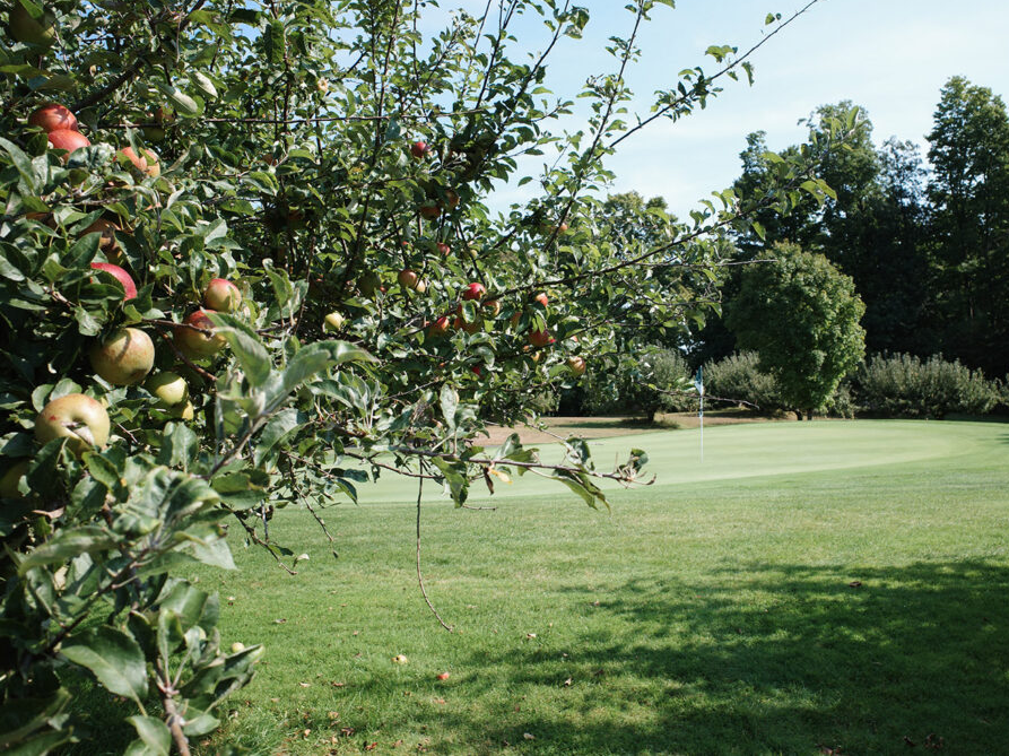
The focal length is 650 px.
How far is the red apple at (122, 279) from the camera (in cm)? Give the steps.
Edges: (92, 261), (133, 299)
Physical span ≈ 10.2 cm
Span in pixels = sqrt((133 - 92)^2 + (299 - 261)^2) = 56 px
Distance from the camera = focal length * physical span / span in pixels = 650 * 10.2 / 56 = 118.4 cm
